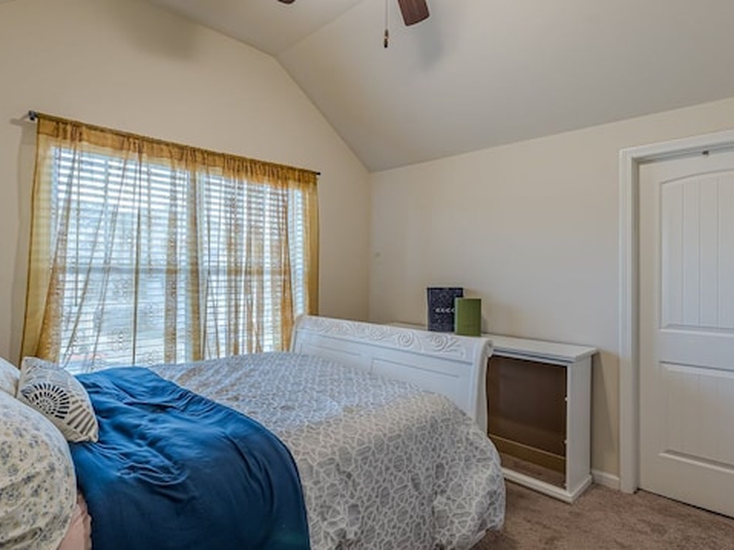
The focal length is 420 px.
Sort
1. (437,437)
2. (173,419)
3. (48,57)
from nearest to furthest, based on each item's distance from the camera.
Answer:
(173,419) → (437,437) → (48,57)

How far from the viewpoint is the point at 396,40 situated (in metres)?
2.92

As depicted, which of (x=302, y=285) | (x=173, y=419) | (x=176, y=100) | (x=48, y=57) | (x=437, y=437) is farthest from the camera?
(x=302, y=285)

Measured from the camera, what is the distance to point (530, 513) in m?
2.41

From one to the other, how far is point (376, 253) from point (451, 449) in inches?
99.5

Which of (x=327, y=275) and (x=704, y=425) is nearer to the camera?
(x=704, y=425)

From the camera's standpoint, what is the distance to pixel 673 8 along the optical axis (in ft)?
7.30

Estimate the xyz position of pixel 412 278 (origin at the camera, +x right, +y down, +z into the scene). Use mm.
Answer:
(406, 29, 3875)

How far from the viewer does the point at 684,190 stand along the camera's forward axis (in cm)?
263

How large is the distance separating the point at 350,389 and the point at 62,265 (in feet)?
6.00

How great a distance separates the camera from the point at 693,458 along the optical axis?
2602 millimetres

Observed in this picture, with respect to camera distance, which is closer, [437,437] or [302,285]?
[437,437]

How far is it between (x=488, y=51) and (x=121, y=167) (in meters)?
2.46

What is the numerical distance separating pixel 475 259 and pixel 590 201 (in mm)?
893

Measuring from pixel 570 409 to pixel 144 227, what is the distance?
9.57 feet

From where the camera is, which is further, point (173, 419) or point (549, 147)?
point (549, 147)

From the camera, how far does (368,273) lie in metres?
4.23

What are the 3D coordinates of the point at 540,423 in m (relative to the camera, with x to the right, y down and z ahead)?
(1.18, 1.03, 3.00)

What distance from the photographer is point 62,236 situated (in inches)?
90.9

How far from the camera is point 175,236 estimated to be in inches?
110

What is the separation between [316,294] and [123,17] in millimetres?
2425

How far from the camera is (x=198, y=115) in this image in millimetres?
2970

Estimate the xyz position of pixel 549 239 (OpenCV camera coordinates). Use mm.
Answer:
(1269, -248, 3056)
